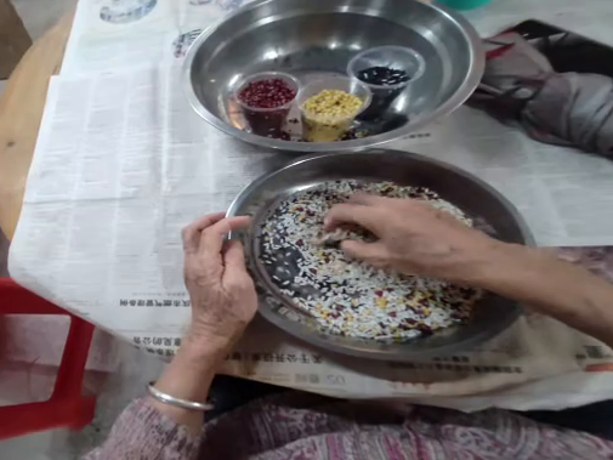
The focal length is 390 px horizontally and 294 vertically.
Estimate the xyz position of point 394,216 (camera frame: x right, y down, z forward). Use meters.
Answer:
(0.060, -0.014, 0.346)

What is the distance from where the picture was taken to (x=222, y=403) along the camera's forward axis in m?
0.40

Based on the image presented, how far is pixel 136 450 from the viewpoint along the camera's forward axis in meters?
0.26

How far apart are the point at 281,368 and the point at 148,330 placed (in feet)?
0.42

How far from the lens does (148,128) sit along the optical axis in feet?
1.46

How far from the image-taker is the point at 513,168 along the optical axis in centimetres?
47.7

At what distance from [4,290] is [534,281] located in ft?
1.84

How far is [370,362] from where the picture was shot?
383 millimetres

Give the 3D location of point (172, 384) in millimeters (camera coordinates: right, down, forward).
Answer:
(-104, 167, 303)

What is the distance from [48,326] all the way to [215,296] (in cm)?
77.8

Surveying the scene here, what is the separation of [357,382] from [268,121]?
330mm

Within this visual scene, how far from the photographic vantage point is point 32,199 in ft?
1.29

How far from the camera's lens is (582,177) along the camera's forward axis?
48.2 centimetres

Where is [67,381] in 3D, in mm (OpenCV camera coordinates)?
(-450, 403, 668)

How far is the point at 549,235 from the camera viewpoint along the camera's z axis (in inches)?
18.01

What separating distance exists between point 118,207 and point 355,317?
28.0cm

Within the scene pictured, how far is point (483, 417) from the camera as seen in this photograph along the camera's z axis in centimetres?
44.1
